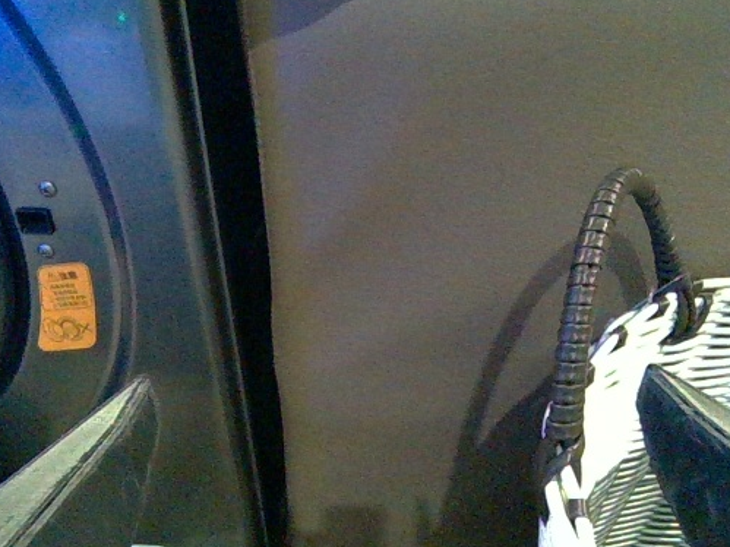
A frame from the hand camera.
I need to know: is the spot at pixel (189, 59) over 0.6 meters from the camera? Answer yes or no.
no
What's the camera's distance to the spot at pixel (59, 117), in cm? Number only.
25.9
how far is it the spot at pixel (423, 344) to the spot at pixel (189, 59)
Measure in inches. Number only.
7.7
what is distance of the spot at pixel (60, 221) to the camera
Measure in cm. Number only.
29.0
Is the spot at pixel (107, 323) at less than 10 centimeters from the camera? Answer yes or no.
no
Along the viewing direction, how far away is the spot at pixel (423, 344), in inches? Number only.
13.3
